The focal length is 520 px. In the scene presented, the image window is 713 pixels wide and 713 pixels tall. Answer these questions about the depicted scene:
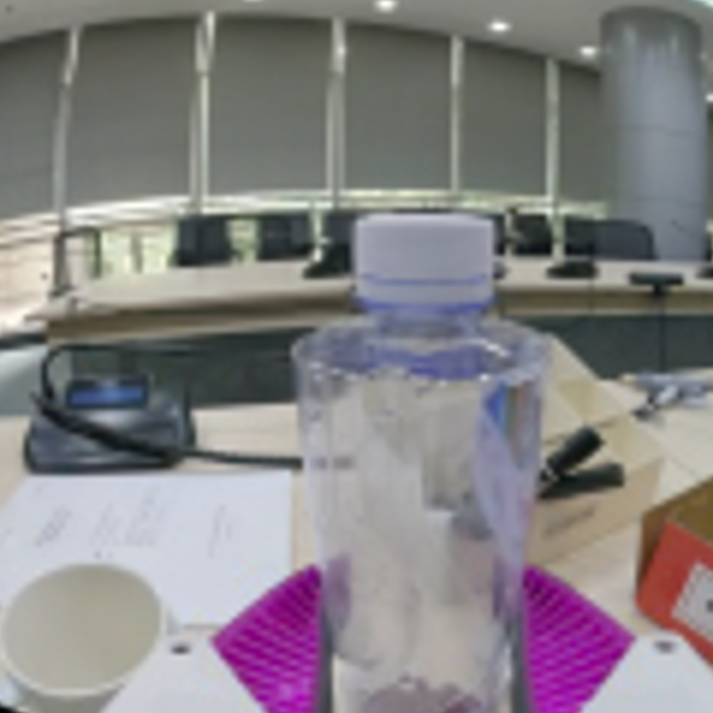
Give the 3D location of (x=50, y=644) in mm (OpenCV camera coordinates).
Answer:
(-140, 123, 169)

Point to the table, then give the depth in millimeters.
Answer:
(704, 436), 511 millimeters

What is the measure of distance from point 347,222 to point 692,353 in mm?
3583

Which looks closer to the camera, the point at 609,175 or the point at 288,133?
the point at 609,175

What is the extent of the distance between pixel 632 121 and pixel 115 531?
183.11 inches

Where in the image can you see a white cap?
(424, 258)

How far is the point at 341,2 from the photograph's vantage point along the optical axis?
4.054 metres

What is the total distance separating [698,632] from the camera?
0.228 m

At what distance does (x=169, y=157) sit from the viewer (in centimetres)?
445.9

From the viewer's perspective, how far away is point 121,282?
2.081 meters

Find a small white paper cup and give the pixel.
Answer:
(74, 638)

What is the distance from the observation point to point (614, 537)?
0.356 meters

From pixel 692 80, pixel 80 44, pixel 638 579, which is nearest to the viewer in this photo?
pixel 638 579

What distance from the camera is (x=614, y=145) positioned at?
12.750 feet

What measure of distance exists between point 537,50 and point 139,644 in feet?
21.181

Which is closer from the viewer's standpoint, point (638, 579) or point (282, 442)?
point (638, 579)

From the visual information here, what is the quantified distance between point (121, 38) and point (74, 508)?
522.3 centimetres

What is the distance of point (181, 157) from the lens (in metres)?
4.497

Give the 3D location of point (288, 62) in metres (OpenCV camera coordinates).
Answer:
(-0.764, -2.903, 4.537)

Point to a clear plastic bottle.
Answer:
(418,448)

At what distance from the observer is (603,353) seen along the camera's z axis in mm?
1866
